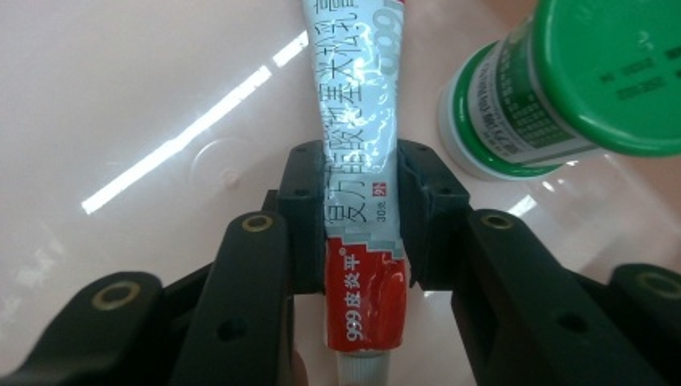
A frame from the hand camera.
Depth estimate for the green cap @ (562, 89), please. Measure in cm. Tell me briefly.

In this image, the depth of the green cap @ (562, 89) is roughly 6 cm.

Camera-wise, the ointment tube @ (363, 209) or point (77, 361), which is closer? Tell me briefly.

For the ointment tube @ (363, 209) versus point (77, 361), closer to the camera is point (77, 361).

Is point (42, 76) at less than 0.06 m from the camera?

No

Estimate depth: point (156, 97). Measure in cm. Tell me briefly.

Measured from the camera, point (156, 97) is 11 cm away.

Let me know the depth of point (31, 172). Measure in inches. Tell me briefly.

Point (31, 172) sits 4 in from the camera.

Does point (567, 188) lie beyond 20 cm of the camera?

No

